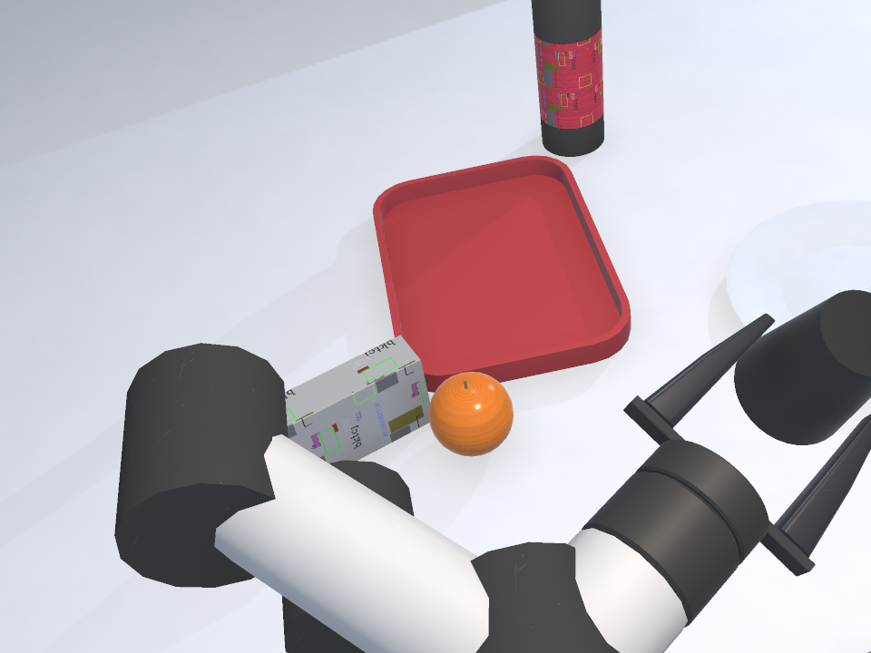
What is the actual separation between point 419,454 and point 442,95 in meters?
0.605

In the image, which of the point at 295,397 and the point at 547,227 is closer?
the point at 295,397

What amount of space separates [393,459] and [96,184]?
0.643 m

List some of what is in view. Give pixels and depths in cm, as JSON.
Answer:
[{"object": "cup", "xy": [809, 371], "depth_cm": 53.7}]

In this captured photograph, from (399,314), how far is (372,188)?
0.767ft

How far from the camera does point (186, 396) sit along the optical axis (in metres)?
0.509

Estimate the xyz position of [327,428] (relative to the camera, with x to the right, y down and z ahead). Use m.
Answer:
(-0.093, 0.089, 0.848)

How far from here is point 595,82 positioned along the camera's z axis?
111.8cm

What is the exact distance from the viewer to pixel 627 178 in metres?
1.133

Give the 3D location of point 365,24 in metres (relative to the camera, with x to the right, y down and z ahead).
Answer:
(-0.107, -0.462, 1.493)

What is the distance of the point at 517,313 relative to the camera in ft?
3.268

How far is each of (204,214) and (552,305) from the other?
1.531 feet

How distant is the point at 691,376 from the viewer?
0.539 meters

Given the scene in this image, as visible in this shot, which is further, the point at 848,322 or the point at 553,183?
the point at 553,183

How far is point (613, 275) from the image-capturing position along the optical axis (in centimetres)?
98.3

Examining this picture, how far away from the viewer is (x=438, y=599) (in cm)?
45.7

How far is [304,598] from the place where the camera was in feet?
1.577

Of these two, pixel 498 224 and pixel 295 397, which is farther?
pixel 498 224
